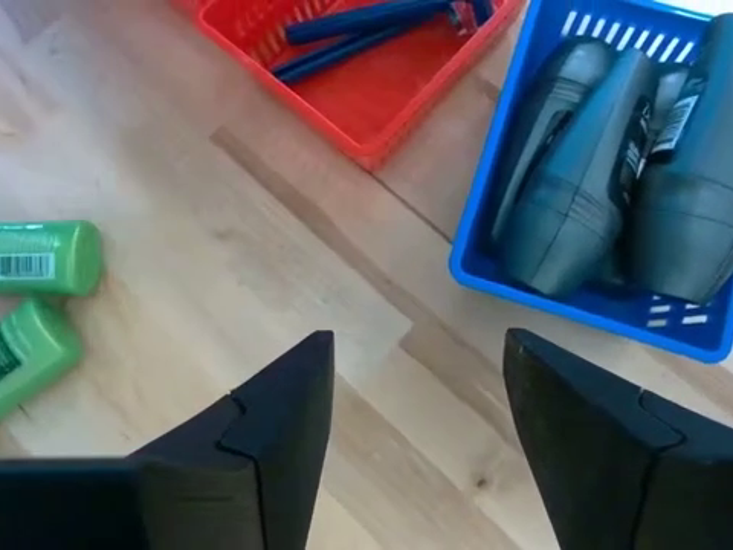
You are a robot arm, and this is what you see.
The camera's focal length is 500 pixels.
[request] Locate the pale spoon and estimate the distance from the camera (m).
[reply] I'd need a view that shows the pale spoon, and this one doesn't.
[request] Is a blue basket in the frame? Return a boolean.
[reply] true
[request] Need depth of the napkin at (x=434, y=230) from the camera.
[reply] I don't see a napkin.
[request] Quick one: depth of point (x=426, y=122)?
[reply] 0.276 m, roughly.
